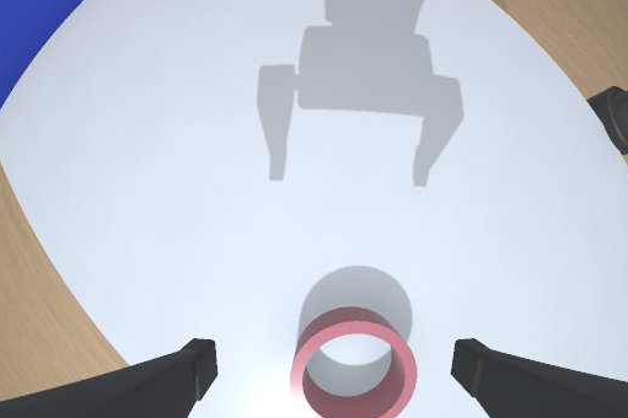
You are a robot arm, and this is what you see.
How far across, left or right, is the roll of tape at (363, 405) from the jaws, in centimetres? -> 3.2 centimetres right, more or less.
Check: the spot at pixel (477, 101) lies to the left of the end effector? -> No
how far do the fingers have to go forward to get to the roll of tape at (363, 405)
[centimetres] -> Something like 11.4 centimetres.
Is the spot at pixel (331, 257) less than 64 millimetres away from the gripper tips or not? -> No
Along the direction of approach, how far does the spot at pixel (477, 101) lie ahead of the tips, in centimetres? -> 14.0 centimetres in the pointing direction.
